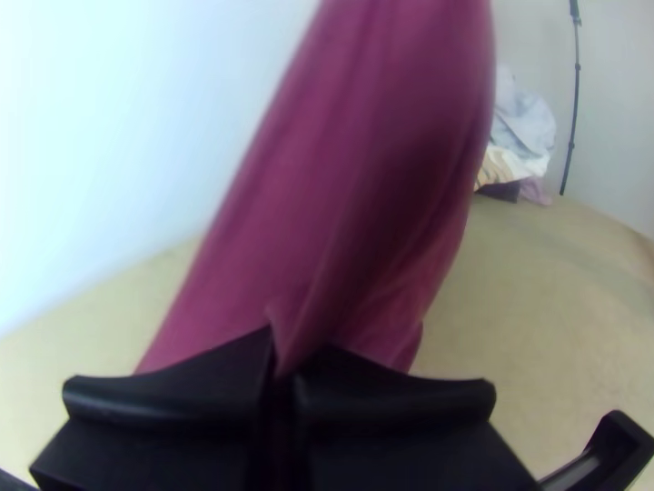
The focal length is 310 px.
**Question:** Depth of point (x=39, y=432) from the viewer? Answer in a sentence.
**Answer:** I'd estimate 146 mm.

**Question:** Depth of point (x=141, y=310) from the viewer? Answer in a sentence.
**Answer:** I'd estimate 290 mm.

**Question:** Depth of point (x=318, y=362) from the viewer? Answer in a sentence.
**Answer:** I'd estimate 68 mm.

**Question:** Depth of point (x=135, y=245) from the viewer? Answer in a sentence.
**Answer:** I'd estimate 448 mm.

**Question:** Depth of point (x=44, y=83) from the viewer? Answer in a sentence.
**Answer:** I'd estimate 250 mm.

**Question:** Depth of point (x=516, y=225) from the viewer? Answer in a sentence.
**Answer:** I'd estimate 420 mm.

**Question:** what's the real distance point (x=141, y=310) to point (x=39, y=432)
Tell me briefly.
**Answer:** ~178 mm

